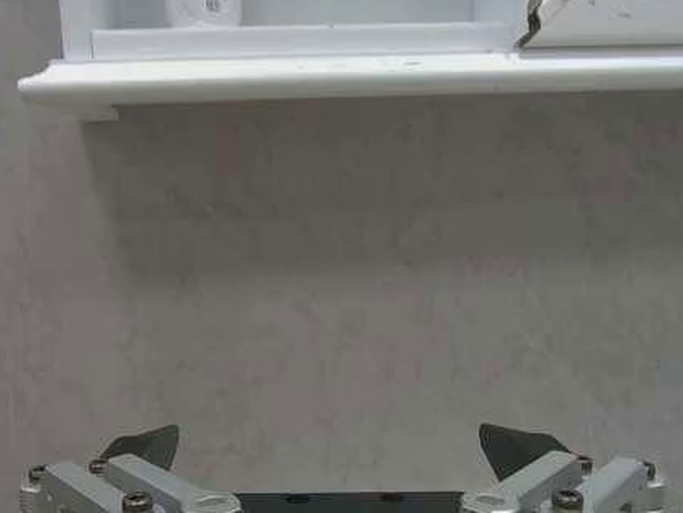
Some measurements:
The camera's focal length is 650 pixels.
[request] Quick one: the surface at (x=211, y=38) or the surface at (x=312, y=133), which is farther out from the camera?
[reply] the surface at (x=312, y=133)
[request] Determine the distance from the surface at (x=312, y=133) to the surface at (x=211, y=38).
[reply] 5.0 inches
[request] Find the distance between the surface at (x=620, y=293) and the camera.
[reply] 21.5 inches
[request] depth of the surface at (x=535, y=402)
[reply] 21.5 inches
[request] For the log: distance between the surface at (x=535, y=402) and the surface at (x=120, y=223)?
[reply] 14.5 inches
[request] What is the distance between the camera and the surface at (x=631, y=133)?
[reply] 20.9 inches
[request] Camera-to-surface at (x=120, y=223) range?
[reply] 19.0 inches
[request] Where along the depth axis is the surface at (x=317, y=332), counting from the camera?
[reply] 20.2 inches
